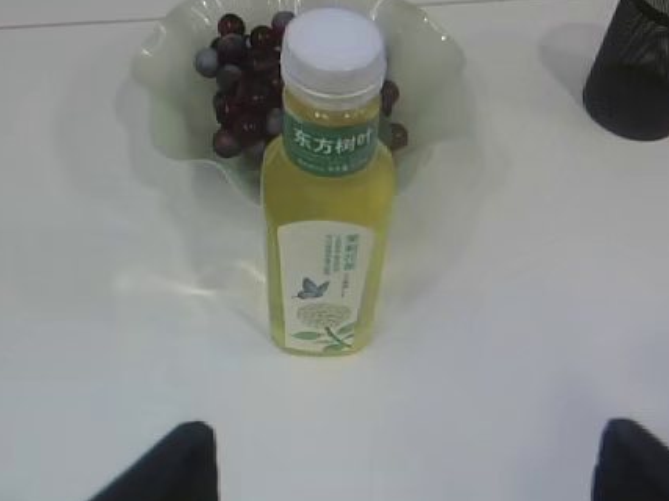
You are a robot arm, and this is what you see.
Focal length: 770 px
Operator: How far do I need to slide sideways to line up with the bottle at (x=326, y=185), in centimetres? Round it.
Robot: left by 3 centimetres
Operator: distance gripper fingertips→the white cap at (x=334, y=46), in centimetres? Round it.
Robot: about 21 centimetres
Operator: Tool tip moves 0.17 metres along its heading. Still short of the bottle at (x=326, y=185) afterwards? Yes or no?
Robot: yes
